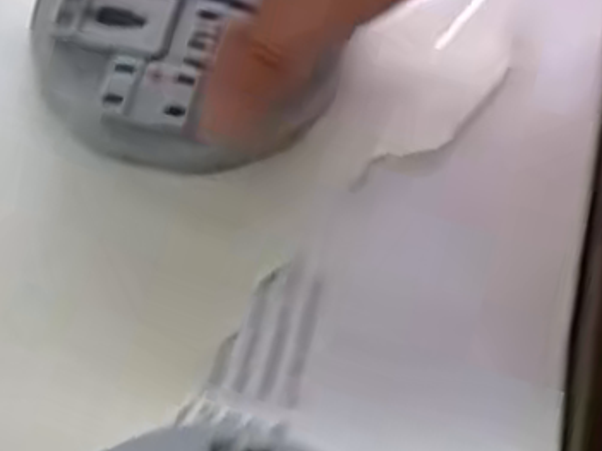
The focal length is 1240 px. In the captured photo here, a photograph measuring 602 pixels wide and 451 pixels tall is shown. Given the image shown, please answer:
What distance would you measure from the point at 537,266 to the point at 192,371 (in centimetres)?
10.1

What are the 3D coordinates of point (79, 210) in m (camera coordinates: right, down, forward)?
(-0.067, -0.005, 0.373)

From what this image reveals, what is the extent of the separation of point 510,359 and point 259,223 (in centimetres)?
8.2

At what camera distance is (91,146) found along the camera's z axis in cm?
38.3

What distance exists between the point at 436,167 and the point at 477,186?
0.046 feet

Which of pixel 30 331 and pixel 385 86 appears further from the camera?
pixel 385 86

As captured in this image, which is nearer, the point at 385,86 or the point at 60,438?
the point at 60,438

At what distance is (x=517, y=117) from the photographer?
379mm

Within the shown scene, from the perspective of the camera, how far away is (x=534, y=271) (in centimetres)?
35.0

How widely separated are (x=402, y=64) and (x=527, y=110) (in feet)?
0.147

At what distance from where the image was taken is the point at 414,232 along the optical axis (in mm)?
362

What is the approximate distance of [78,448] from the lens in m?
0.343

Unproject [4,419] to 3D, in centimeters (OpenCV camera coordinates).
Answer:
(-8.3, 5.4, 34.8)

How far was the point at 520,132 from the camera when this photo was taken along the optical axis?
0.376 metres

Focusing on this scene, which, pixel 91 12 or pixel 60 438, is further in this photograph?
pixel 91 12

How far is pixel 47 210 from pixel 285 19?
0.104m

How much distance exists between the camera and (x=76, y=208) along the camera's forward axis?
37.3 cm

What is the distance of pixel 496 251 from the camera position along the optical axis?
0.356 m

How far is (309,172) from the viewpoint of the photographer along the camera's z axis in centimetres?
37.4

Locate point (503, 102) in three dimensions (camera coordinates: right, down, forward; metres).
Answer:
(0.062, -0.038, 0.383)

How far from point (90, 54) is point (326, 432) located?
0.453 ft
